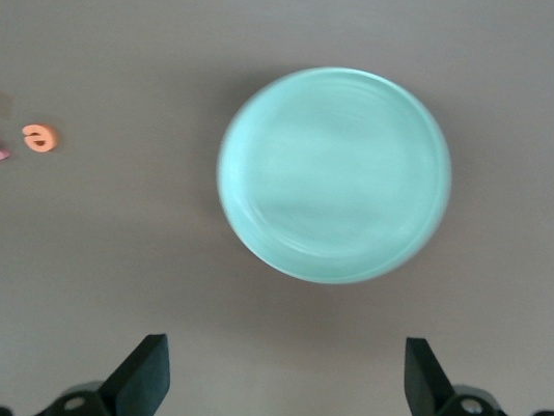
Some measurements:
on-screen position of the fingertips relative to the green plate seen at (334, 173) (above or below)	below
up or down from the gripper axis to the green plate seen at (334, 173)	up
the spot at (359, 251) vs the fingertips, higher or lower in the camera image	higher
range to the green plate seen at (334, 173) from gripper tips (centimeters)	22.4
